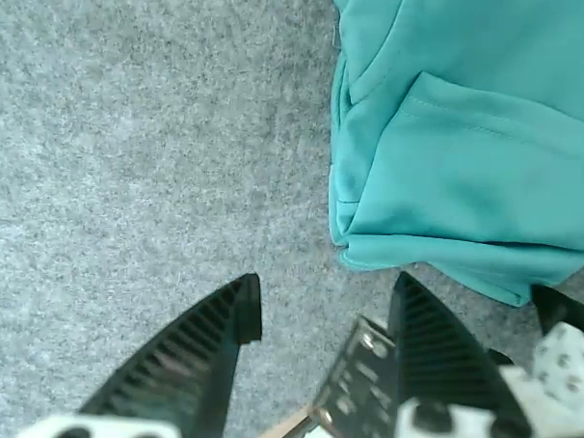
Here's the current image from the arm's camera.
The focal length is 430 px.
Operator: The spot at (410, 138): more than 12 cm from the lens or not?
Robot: Yes
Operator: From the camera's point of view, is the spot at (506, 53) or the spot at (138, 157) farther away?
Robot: The spot at (138, 157)
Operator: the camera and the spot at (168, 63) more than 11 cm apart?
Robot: Yes
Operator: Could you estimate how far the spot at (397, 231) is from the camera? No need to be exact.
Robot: 20 cm
